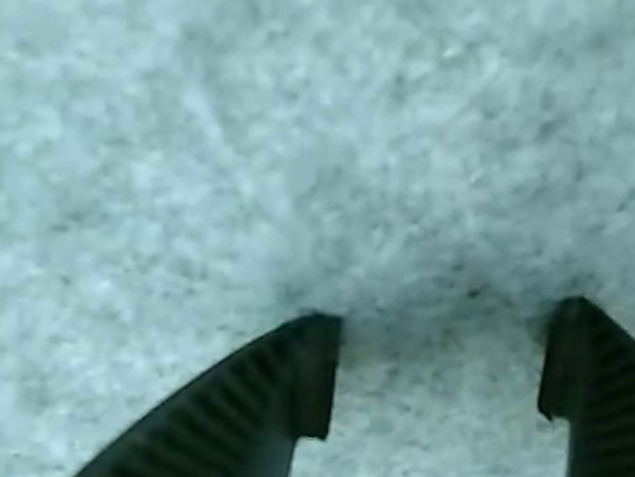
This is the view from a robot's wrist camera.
the point at [287, 71] depth estimate (metres): 0.084
estimated 3D distance, the point at [524, 113] to the point at [287, 71] (metres): 0.028
camera-to-point at [346, 144] distance (metres): 0.091
deeper object, the point at [196, 399] vs the point at [58, 437]: point at [58, 437]
lens-to-point at [524, 113] distance (metres): 0.090
camera range to the point at [561, 344] (metres): 0.107
